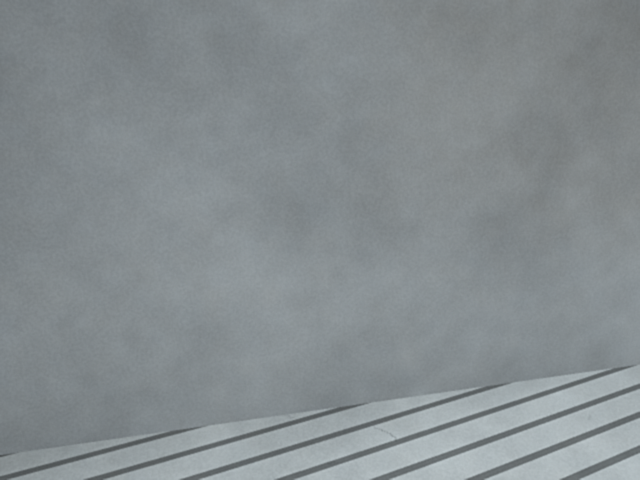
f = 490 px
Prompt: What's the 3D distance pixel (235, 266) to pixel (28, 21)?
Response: I get 9.0 cm.

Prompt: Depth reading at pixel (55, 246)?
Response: Roughly 15.0 cm.

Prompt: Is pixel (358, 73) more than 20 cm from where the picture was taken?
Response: No.

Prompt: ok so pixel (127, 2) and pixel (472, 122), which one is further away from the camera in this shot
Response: My answer is pixel (472, 122).

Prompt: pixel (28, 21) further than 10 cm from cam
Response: Yes.

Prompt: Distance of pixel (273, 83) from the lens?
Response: About 15.0 cm.

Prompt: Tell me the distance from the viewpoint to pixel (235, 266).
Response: 16.5 cm from the camera.

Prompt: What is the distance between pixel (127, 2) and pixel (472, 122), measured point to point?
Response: approx 11.3 cm

